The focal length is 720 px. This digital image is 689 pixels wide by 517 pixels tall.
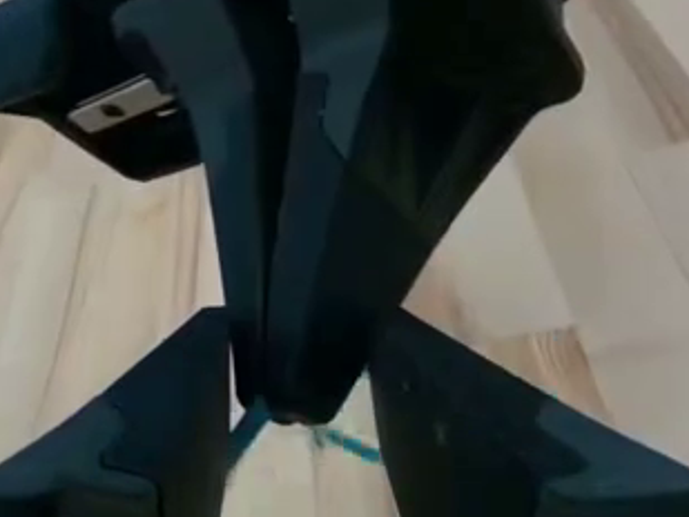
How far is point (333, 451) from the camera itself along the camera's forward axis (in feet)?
0.916

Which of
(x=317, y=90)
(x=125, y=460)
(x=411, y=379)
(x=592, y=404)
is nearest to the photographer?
(x=125, y=460)

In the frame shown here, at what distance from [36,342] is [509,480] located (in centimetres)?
32.8

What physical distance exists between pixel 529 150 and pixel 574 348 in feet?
0.355

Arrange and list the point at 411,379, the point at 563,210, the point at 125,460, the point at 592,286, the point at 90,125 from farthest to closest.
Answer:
the point at 563,210
the point at 592,286
the point at 90,125
the point at 411,379
the point at 125,460

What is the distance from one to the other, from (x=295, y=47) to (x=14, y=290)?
0.305 meters

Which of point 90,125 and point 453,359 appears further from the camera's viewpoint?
point 90,125

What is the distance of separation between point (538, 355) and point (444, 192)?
179 mm

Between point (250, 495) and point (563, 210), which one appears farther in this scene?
point (563, 210)

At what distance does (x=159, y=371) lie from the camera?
0.264 feet

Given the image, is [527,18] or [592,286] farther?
[592,286]

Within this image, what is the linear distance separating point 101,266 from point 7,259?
67mm

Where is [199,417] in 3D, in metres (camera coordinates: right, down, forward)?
(-0.015, 0.016, 0.072)

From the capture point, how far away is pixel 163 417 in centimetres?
7.0

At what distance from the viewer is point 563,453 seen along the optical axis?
0.068 meters

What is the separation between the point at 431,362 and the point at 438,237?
0.037 metres

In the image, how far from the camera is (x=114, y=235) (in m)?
0.386

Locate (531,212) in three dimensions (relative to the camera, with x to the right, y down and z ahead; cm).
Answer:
(8.0, -2.0, 32.8)

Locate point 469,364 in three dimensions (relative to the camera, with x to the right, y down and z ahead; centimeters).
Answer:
(1.4, 1.2, 8.8)

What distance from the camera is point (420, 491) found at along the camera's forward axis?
0.291ft

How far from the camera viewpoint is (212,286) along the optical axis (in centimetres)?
34.5

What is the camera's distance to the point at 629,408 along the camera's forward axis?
266mm

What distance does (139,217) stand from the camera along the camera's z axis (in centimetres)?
38.9
